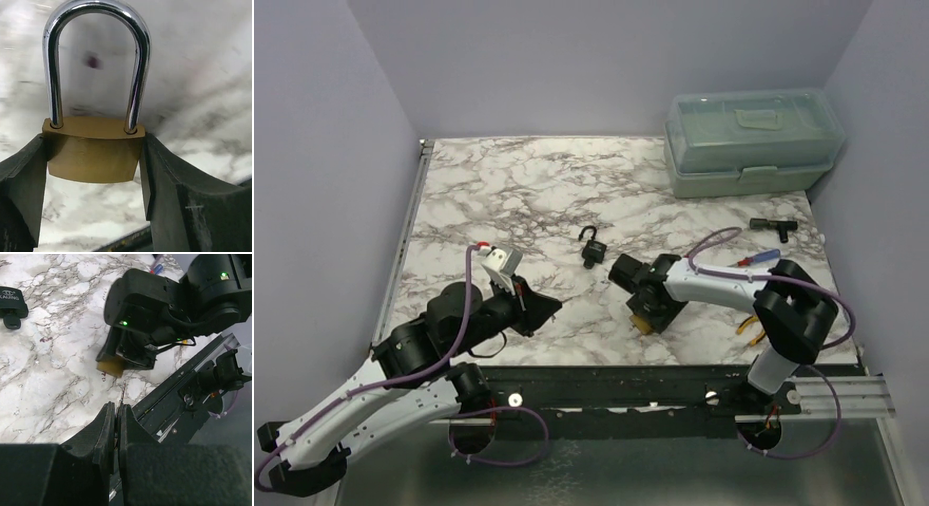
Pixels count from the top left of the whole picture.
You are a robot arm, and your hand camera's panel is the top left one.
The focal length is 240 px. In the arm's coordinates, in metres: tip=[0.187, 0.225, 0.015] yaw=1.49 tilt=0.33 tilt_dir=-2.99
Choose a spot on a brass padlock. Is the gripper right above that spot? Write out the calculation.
Brass padlock: at (93, 159)
Going straight down, the gripper lands at: (99, 140)
Offset right in the image ≈ -0.001 m
Offset up in the image ≈ 0.001 m
Image right, in the arm's axes = (cos(yaw), sin(yaw)) = (cos(1.49), sin(1.49)) = (0.081, 0.997)
Image up, in the arm's axes = (-sin(yaw), cos(yaw)) = (-0.997, 0.081)
Move = offset right × image right + offset up × image up = -0.001 × (0.081, 0.997) + 0.001 × (-0.997, 0.081) = (-0.001, -0.001) m
Target = tip + move = (0.187, 0.225) + (-0.001, -0.001) = (0.186, 0.224) m
Length of the move = √((-0.001)² + (-0.001)²) = 0.001 m
Lined up (within 0.02 m)? 0.001 < 0.02, so yes
